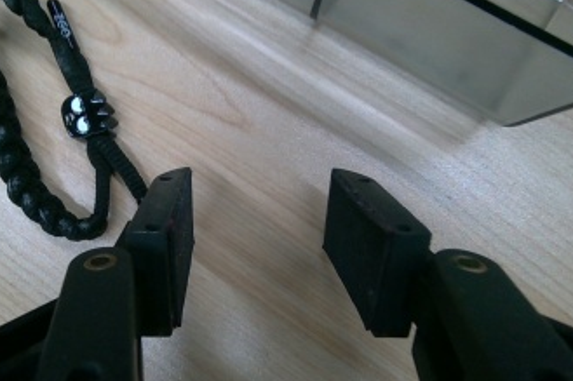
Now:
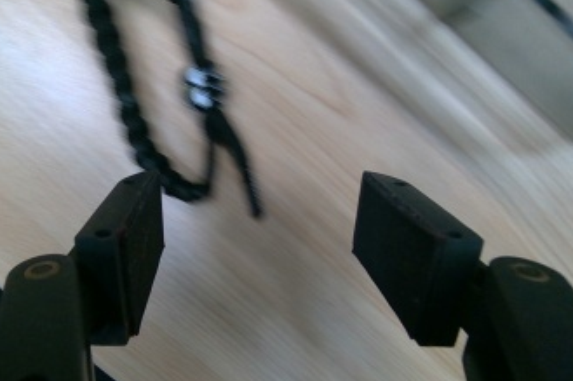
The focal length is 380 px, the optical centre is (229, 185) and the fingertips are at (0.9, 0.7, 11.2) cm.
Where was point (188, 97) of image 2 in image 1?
[73, 129]
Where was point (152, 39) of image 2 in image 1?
[41, 81]
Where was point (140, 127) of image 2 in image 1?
[23, 167]
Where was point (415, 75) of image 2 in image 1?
[306, 78]
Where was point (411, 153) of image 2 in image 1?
[322, 157]
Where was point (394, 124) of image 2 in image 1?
[296, 129]
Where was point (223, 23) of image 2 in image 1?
[106, 56]
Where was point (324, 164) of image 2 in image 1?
[230, 181]
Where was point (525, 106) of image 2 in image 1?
[425, 94]
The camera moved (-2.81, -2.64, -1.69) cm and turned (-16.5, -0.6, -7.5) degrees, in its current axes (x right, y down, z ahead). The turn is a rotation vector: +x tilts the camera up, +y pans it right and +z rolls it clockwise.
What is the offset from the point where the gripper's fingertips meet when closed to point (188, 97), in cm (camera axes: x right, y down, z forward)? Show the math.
Match in image 1: (73, 129)
Lens distortion: small
Corrected for the turn = (73, 129) rotated by (16.5, 0.6, 7.5) degrees = (80, -13)
Parallax in y = -13 - 97 = -110 px
Pixels from centre = -13 - 185 = -198 px
Depth = (focal length · move down - pixels from centre · move ahead) / parallax = (380 · (-2.64) - (-198) · (-1.69)) / (-110) = (-1003.2 - 334.62) / (-110) = -1337.82 / (-110) = 12.2 cm
Right of the camera = (x - centre x) · depth / focal length = (188 - 229) · 12.2 / 380 = -1.3 cm
Down from the camera = (y - centre y) · depth / focal length = (97 - 185) · 12.2 / 380 = -2.8 cm
From the fingertips = (right, down, depth) - fingertips = (-1.3, -2.8, 12.2) - (0.9, 0.7, 11.2) = (-2.2, -3.5, 1.0) cm
Between the fingers? no
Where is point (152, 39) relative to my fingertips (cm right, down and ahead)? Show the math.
Match in image 1: (41, 81)
Lens distortion: small
Corrected for the turn = (41, 81) rotated by (16.5, 0.6, 7.5) degrees = (44, -78)
Parallax in y = -78 - 39 = -117 px
Pixels from centre = -78 - 185 = -263 px
Depth = (focal length · move down - pixels from centre · move ahead) / parallax = (380 · (-2.64) - (-263) · (-1.69)) / (-117) = (-1003.2 - 444.47) / (-117) = -1447.67 / (-117) = 12.4 cm
Right of the camera = (x - centre x) · depth / focal length = (152 - 229) · 12.4 / 380 = -2.5 cm
Down from the camera = (y - centre y) · depth / focal length = (39 - 185) · 12.4 / 380 = -4.8 cm
From the fingertips = (right, down, depth) - fingertips = (-2.5, -4.8, 12.4) - (0.9, 0.7, 11.2) = (-3.4, -5.5, 1.2) cm
Between the fingers? no
